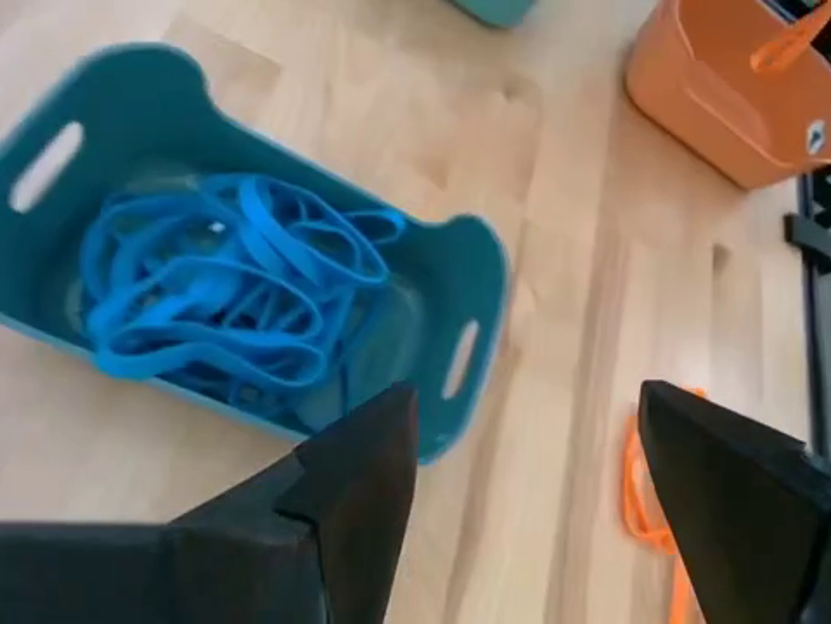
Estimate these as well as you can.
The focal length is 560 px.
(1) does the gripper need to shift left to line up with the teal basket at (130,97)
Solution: yes
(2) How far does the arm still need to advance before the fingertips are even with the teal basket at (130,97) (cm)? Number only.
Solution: 10.3
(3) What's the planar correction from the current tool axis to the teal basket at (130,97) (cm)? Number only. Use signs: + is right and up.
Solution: (-12.7, 6.1)
